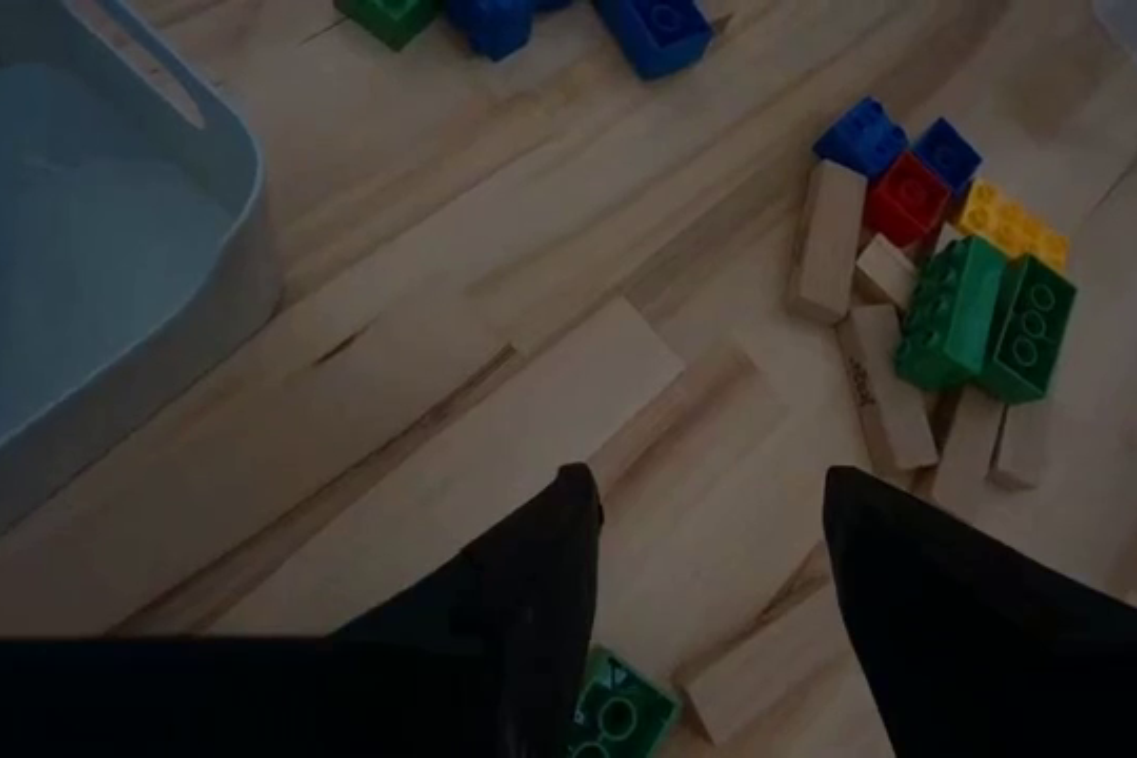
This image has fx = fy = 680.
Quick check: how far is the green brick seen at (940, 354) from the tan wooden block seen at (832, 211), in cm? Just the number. 8.5
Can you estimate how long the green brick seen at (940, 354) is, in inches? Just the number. 2.7
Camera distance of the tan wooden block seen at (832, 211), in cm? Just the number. 31.7
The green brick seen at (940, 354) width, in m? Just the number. 0.034
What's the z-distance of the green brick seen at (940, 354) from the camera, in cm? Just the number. 28.1
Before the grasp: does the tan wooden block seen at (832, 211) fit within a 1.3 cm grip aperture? No.
